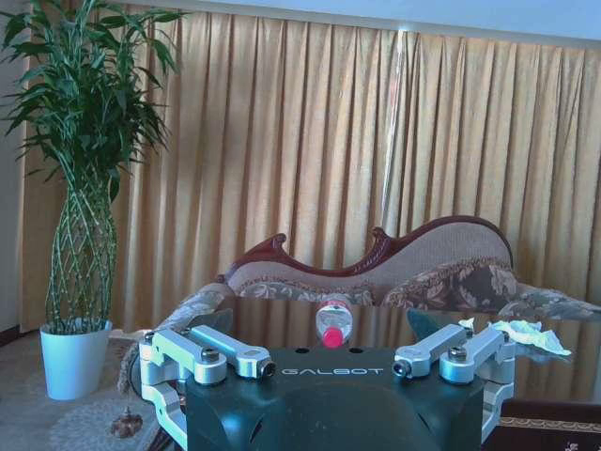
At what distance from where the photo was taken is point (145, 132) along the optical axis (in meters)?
2.189

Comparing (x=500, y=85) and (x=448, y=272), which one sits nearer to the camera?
(x=448, y=272)

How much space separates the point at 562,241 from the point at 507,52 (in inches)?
56.79

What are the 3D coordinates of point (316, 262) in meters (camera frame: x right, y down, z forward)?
(0.104, 0.230, 2.645)

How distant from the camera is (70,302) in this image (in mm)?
2005

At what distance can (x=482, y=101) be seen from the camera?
8.739 ft

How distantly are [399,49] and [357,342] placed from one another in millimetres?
2506

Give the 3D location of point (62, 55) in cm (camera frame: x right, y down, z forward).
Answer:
(-113.3, -82.4, 173.1)

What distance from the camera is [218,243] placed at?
2.657 meters

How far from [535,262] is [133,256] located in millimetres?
2892

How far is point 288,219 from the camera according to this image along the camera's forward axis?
262.9 cm

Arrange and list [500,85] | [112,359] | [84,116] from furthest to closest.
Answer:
1. [500,85]
2. [112,359]
3. [84,116]

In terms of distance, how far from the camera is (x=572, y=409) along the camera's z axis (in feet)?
1.667

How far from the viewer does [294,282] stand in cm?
191.5

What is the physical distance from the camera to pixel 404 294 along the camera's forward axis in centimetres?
185.7

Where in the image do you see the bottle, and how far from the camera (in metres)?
(331,319), 0.649 metres

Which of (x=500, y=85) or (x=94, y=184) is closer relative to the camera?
(x=94, y=184)

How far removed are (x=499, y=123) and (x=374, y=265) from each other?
151.7cm
